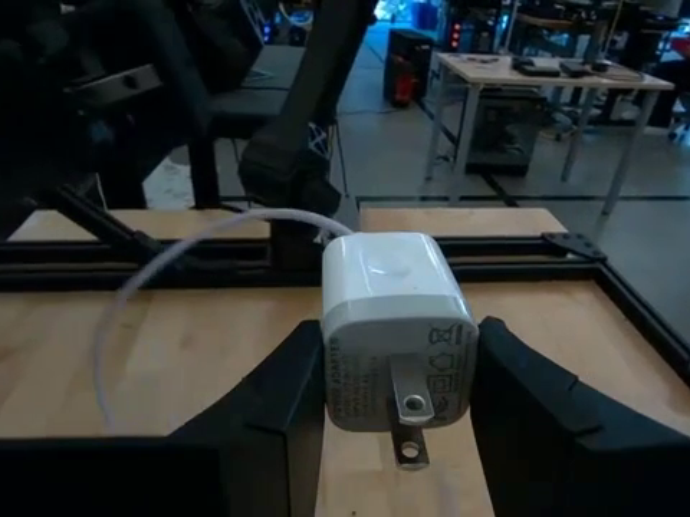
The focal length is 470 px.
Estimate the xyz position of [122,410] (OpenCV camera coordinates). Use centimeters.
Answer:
(-18.1, 12.3, 37.7)

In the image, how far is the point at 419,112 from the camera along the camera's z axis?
4.069 meters

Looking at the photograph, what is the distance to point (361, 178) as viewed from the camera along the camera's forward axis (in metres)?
2.911

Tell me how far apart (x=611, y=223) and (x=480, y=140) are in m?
0.920

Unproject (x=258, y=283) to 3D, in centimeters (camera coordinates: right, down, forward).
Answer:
(-9.6, 2.8, 51.6)

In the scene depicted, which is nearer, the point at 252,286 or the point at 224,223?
the point at 252,286

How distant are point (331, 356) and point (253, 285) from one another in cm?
43.6

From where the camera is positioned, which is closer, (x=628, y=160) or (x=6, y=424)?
(x=6, y=424)

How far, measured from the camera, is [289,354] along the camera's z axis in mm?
83

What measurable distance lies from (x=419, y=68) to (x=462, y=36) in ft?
1.466

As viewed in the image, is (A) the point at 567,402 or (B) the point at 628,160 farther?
(B) the point at 628,160

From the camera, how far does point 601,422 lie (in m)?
0.059

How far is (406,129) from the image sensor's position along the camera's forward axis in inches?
144.35

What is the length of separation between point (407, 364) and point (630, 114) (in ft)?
14.619

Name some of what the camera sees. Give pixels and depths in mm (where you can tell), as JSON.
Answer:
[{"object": "thin whitish cable", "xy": [137, 280]}, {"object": "small white charger block", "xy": [396, 323], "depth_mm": 90}]

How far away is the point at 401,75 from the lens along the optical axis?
4.179 meters

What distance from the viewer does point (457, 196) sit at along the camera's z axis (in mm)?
2683

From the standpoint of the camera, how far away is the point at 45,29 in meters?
0.182
